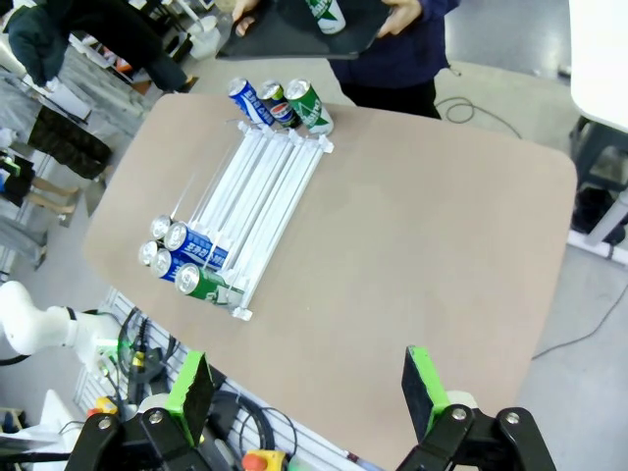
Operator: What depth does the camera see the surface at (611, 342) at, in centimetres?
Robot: About 102.6 centimetres.
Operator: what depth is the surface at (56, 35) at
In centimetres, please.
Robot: About 140.0 centimetres.
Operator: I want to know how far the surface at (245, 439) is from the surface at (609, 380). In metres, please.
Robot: About 1.348 metres.
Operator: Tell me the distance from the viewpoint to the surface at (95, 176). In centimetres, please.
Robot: About 250.6 centimetres.
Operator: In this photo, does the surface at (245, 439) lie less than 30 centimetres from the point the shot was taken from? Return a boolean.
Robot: False
